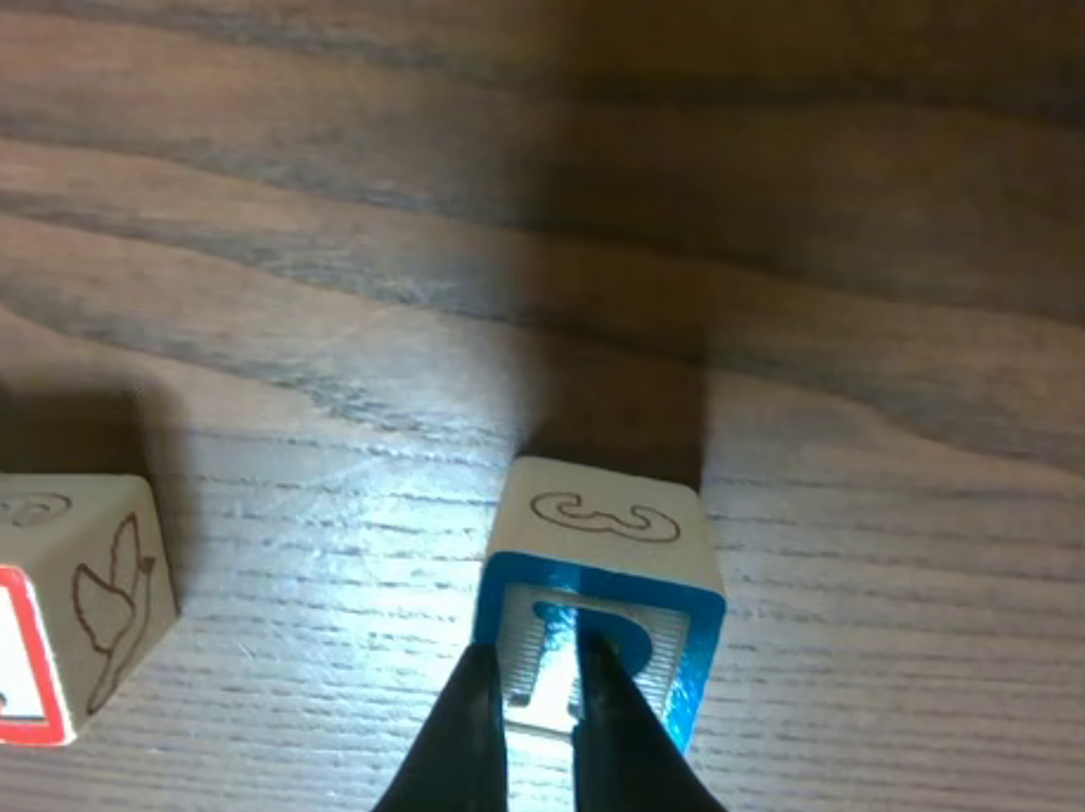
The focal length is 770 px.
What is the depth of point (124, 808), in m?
0.153
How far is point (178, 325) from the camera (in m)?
0.119
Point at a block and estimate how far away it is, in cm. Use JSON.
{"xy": [5, 600], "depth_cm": 10.2}
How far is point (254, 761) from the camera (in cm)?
14.6
